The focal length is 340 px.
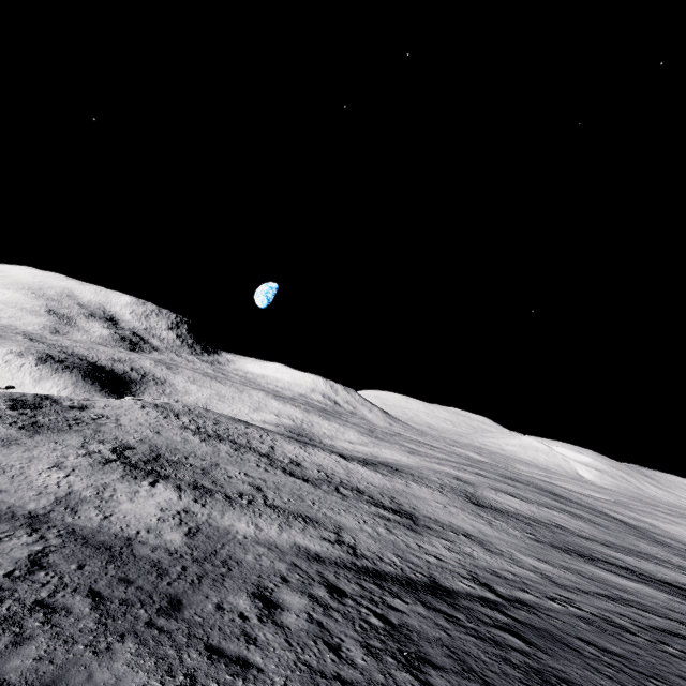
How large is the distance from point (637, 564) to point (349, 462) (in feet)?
109

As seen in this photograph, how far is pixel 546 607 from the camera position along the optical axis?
1565cm

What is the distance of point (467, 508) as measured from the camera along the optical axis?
1619 inches

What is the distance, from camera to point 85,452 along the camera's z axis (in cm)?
2297

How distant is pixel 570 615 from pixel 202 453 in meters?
28.5

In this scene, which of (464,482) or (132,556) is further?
(464,482)

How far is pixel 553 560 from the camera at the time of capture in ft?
88.9

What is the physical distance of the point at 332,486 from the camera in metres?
33.4

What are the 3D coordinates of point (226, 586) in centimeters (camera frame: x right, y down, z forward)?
(-366, 768, 1080)

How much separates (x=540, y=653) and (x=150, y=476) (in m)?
21.1

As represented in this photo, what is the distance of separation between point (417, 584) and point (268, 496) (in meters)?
12.1

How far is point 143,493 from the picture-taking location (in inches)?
719

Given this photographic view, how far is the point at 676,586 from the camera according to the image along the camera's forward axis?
29.5 metres

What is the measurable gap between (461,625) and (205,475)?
19432mm

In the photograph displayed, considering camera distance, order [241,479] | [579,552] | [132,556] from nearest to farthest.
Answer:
[132,556]
[241,479]
[579,552]

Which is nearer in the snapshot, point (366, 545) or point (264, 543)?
point (264, 543)

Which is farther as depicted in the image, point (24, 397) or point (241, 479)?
point (24, 397)

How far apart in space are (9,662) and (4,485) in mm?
12987

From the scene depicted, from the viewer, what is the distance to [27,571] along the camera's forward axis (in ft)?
29.8

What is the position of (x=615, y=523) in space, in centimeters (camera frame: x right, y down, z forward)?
(5851, 3874, 7356)

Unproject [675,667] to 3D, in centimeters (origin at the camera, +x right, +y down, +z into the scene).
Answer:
(1164, 1134, 1200)

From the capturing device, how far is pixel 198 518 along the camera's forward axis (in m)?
16.9

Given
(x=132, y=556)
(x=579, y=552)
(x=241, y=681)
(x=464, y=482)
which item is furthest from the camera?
(x=464, y=482)
